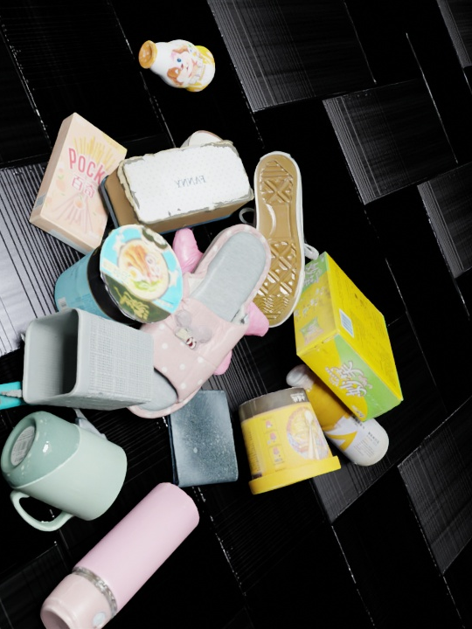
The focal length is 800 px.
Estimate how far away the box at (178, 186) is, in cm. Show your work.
Edge pixels: (106, 205), (247, 175)
Actual size ≈ 17.3 cm
Size in the image = √((247 - 106)² + (205 - 175)²) = 144 px
Depth = focal length · actual size / size in the image = 800 · 17.3 / 144 = 96.1 cm
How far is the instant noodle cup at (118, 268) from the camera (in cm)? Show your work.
Edge pixels: (54, 285), (183, 284)
Actual size ≈ 14.4 cm
Size in the image = √((183 - 54)² + (285 - 284)²) = 129 px
Depth = focal length · actual size / size in the image = 800 · 14.4 / 129 = 89.3 cm
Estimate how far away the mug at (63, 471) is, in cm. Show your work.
Edge pixels: (0, 465), (127, 465)
Actual size ≈ 13.0 cm
Size in the image = 127 - 0 = 127 px
Depth = focal length · actual size / size in the image = 800 · 13.0 / 127 = 81.9 cm
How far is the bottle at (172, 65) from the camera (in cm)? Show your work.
Edge pixels: (138, 52), (215, 73)
Actual size ≈ 10.9 cm
Size in the image = √((215 - 138)² + (73 - 52)²) = 80 px
Depth = focal length · actual size / size in the image = 800 · 10.9 / 80 = 109.0 cm
